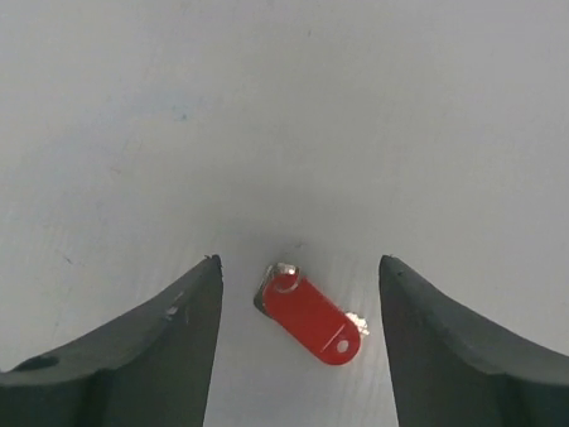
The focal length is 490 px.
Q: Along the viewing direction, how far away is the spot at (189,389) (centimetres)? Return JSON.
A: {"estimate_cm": 10.9}
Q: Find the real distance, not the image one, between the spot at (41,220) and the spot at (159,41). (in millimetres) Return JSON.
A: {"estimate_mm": 97}
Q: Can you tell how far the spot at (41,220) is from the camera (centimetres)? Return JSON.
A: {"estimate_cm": 21.7}
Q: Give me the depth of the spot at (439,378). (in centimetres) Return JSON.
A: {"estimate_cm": 8.6}
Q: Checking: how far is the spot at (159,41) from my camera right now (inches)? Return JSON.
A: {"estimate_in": 9.1}
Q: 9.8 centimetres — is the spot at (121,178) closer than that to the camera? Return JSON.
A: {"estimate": false}
